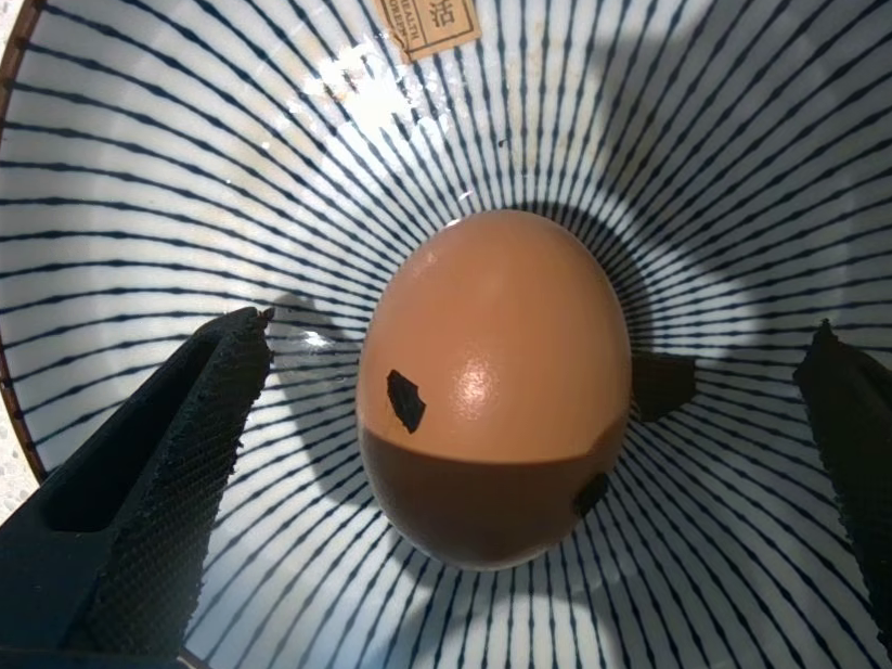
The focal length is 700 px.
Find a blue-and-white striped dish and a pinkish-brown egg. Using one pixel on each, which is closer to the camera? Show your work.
Blue-and-white striped dish: at (746, 130), depth ≈ 11.3 cm
Pinkish-brown egg: at (496, 390), depth ≈ 8.9 cm
Compare the depths: 8.9 < 11.3
Answer: pinkish-brown egg
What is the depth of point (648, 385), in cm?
13.2
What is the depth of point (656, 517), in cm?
14.3
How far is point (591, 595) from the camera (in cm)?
15.0
